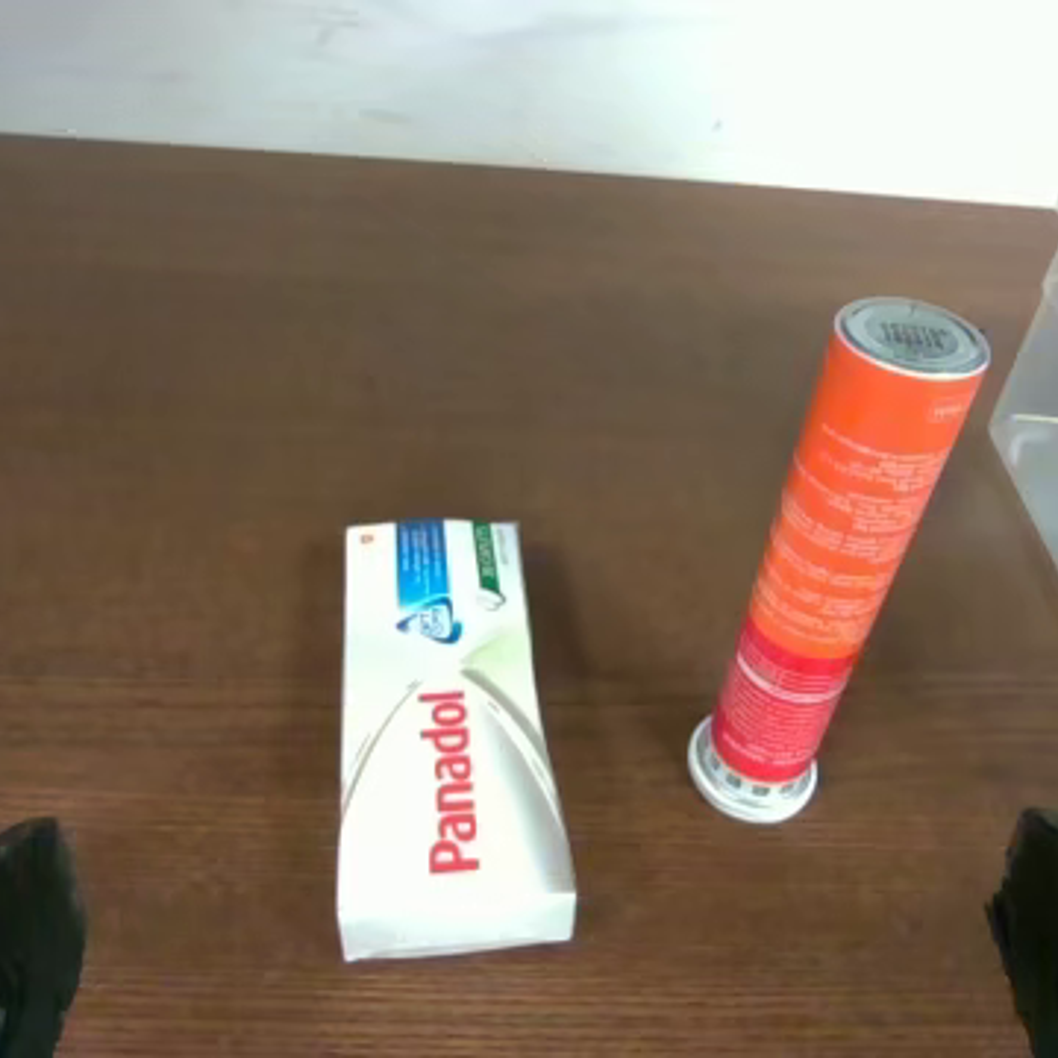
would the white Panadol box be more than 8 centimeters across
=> No.
